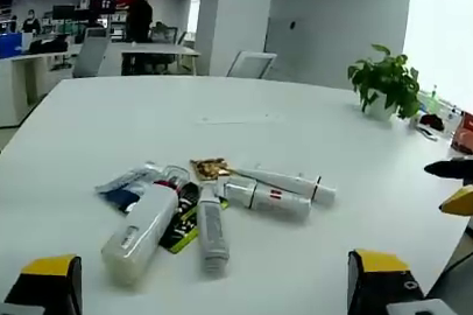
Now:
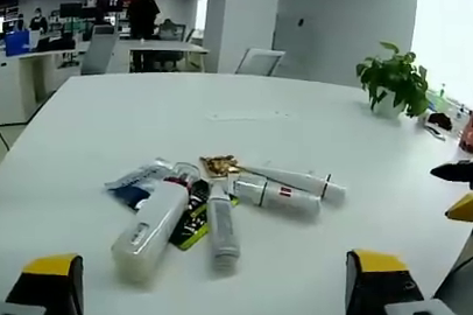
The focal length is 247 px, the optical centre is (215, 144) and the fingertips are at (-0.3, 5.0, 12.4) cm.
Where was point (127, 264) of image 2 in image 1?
[117, 267]
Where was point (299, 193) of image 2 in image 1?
[290, 195]
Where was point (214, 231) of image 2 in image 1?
[204, 234]
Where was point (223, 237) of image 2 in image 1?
[212, 239]
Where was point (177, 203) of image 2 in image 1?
[167, 206]
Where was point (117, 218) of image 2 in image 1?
[107, 221]
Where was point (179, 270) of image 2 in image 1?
[170, 272]
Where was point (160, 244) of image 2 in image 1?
[150, 247]
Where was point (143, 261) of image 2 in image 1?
[133, 264]
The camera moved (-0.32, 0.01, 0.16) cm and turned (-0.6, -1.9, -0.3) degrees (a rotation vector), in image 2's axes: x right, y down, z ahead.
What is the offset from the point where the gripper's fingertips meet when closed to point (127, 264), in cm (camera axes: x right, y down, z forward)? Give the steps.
In image 1: (117, 267)
Lens distortion: too large to triangulate
Depth by eye: about 20.3 cm
Right of the camera: about -8.3 cm
Down from the camera: about 11.3 cm
Offset = (right, down, depth) - fingertips = (-8.3, 11.3, 20.3) - (-0.3, 5.0, 12.4) = (-8.0, 6.3, 7.9) cm
Would the fingertips close on that exact spot? no
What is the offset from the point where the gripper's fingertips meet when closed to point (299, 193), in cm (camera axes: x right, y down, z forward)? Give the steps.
In image 1: (290, 195)
Lens distortion: small
Corrected for the turn = (290, 195) rotated by (0.6, 1.9, 0.3) degrees = (299, 193)
Parallax in x = 299 - 299 = 0 px, too small to triangulate
Depth by eye: about 32.5 cm
Right of the camera: about 11.7 cm
Down from the camera: about 6.8 cm
Offset = (right, down, depth) - fingertips = (11.7, 6.8, 32.5) - (-0.3, 5.0, 12.4) = (12.0, 1.8, 20.1) cm
Would the fingertips close on that exact spot? no
